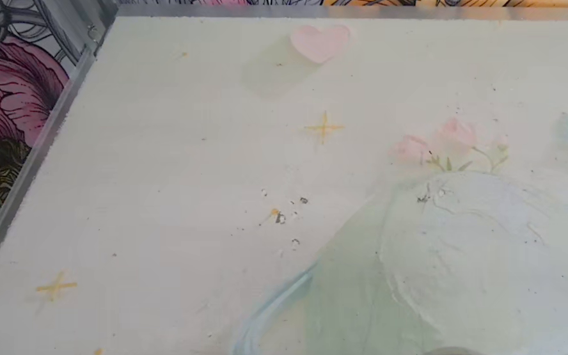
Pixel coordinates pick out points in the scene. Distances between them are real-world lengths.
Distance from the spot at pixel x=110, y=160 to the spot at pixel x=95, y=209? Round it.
4 cm

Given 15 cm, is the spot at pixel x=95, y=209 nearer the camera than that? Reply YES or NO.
NO

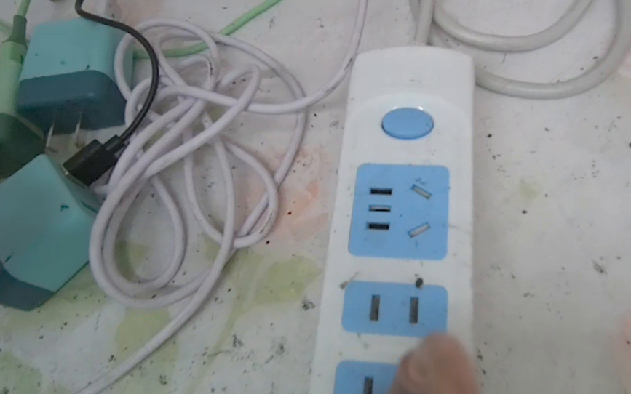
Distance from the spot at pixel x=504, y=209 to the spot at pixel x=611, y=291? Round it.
5 cm

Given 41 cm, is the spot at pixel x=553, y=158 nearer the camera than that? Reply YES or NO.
YES

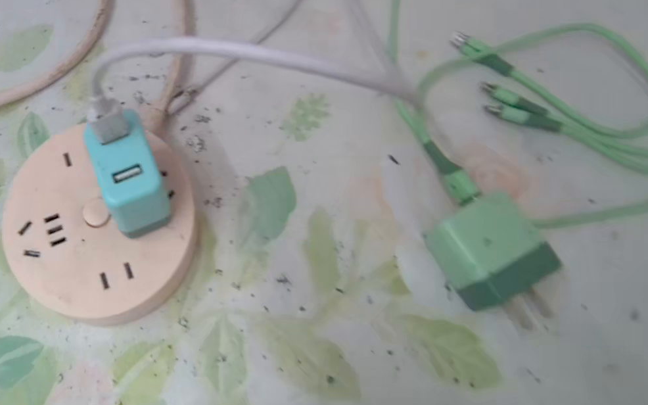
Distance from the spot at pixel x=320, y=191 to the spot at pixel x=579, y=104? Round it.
16 cm

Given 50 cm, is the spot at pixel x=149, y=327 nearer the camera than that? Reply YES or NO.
YES

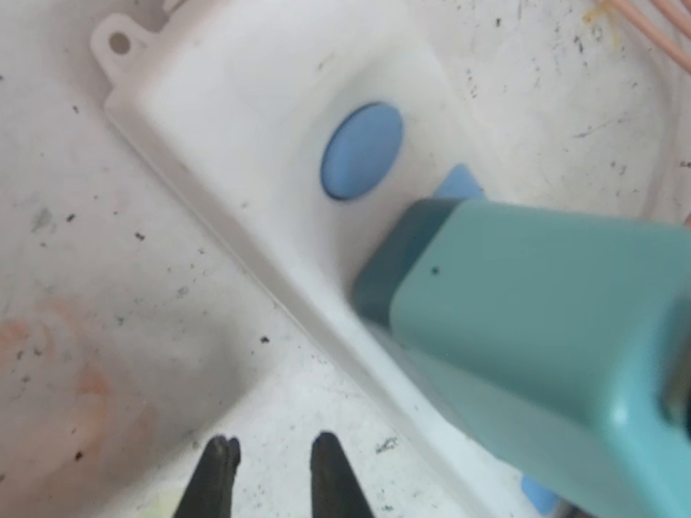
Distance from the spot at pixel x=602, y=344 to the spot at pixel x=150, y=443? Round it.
9 cm

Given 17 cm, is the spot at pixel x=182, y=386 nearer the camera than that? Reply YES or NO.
YES

